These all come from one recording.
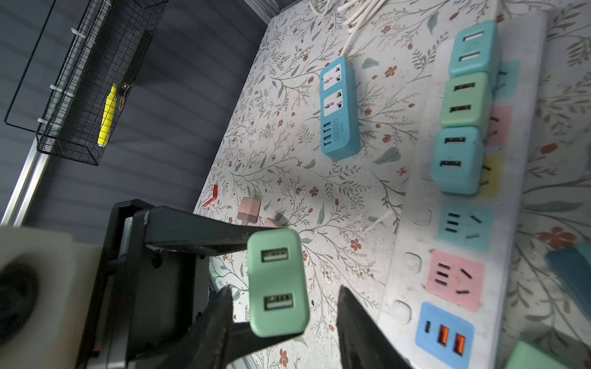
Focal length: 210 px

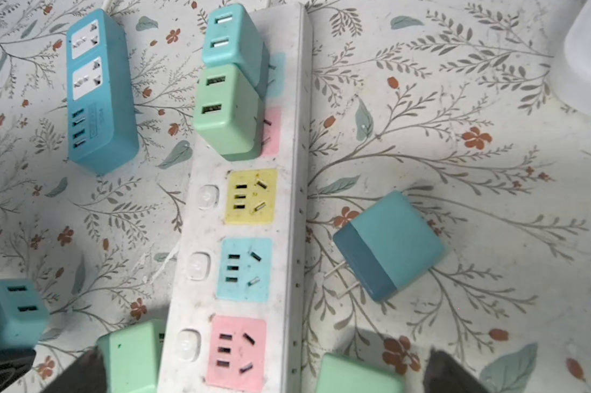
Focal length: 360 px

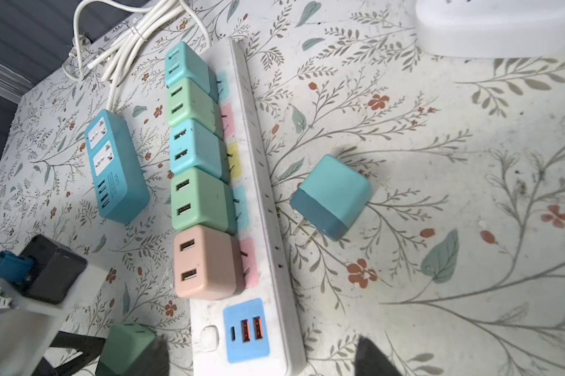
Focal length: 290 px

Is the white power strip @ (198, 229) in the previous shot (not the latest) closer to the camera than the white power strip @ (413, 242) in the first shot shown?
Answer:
No
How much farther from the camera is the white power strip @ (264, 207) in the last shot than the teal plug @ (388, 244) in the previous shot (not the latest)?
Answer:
31 millimeters
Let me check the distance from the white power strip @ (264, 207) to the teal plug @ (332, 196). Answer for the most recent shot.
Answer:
54 millimeters
